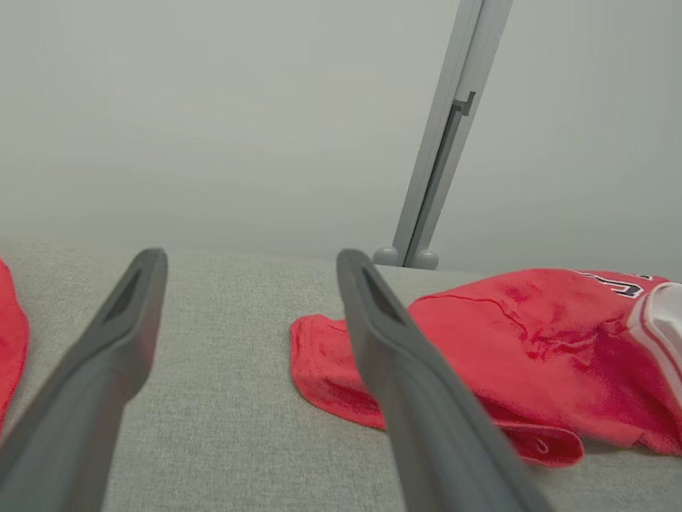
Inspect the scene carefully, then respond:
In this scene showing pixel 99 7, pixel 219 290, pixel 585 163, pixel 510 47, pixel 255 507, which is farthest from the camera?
pixel 585 163

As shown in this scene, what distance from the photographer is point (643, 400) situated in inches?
12.17

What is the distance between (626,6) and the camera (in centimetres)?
63.3

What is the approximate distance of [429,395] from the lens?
2.81 inches

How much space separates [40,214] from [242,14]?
458mm

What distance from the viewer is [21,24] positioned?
0.519 meters

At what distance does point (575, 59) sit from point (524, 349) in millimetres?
531

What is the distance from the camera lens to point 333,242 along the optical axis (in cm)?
75.7

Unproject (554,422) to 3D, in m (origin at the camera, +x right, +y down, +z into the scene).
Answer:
(0.111, 0.087, 0.257)

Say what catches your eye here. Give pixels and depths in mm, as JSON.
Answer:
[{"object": "garment", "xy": [502, 345], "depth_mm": 296}]

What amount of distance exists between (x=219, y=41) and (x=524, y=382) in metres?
0.544

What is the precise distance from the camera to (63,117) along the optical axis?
0.590 m

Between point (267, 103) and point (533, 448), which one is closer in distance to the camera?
point (533, 448)

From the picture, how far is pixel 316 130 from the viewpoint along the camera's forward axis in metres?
0.656

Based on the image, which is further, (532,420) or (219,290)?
(219,290)

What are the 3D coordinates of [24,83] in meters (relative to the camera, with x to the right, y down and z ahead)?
(-0.452, -0.248, 0.558)

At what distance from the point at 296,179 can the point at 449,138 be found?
0.241 metres

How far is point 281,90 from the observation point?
619 mm
